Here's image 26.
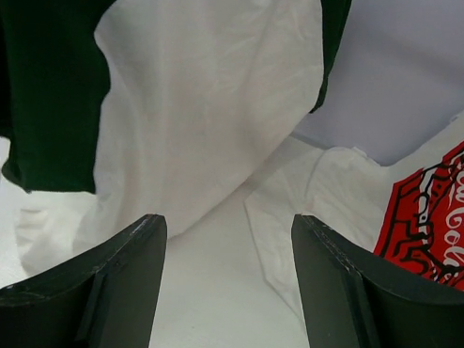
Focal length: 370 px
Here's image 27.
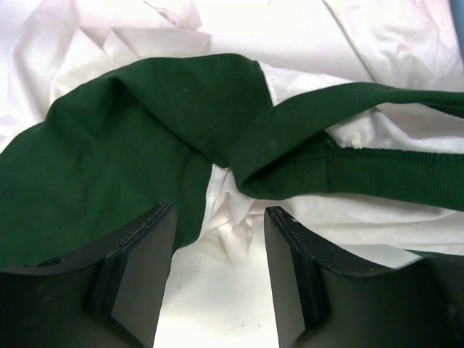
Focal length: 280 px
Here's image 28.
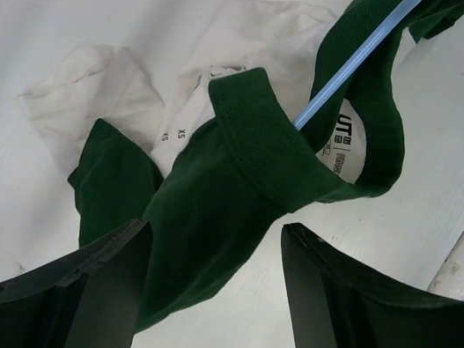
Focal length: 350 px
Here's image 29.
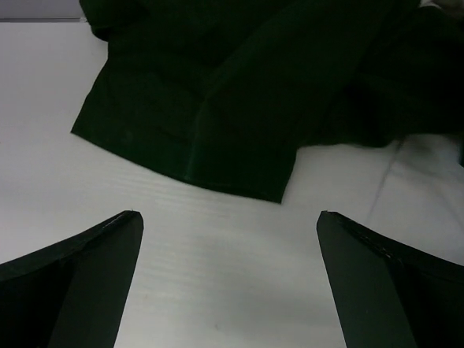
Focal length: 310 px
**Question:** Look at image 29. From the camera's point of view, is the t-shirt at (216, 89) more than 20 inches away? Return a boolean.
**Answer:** false

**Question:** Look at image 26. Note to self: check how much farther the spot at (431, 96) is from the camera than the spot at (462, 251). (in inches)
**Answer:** 7.2 inches.

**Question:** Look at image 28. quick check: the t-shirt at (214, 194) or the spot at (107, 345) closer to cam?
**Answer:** The spot at (107, 345), by the look of it.

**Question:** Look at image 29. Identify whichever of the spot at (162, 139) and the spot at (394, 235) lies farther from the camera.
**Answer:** The spot at (162, 139) is more distant.

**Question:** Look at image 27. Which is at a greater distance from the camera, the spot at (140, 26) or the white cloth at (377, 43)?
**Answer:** the white cloth at (377, 43)

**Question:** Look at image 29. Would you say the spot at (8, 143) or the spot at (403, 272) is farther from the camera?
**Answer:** The spot at (8, 143) is the more distant one.

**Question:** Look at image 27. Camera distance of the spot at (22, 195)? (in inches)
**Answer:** I'd say 7.3 inches.

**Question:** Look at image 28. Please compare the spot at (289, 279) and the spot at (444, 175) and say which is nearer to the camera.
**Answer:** It looks like the spot at (289, 279) is nearer.

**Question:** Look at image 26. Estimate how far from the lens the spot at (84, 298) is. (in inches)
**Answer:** Roughly 2.8 inches.

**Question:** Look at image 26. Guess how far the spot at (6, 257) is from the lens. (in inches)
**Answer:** Depth: 18.8 inches.

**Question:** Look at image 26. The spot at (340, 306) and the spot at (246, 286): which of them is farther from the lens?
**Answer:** The spot at (246, 286) is deeper.

